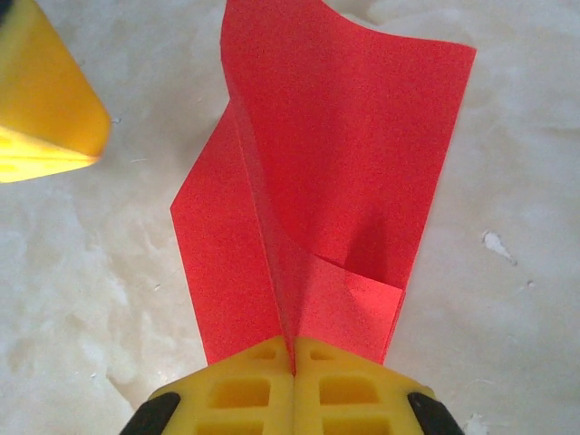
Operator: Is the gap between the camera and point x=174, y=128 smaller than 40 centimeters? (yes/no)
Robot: Yes.
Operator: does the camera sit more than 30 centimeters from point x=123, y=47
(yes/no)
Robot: No.
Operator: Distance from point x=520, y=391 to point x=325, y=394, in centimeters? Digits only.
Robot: 6.5
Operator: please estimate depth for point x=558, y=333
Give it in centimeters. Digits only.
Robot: 10.0
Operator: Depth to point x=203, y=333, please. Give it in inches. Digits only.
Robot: 5.2
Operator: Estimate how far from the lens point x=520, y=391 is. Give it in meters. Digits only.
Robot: 0.099
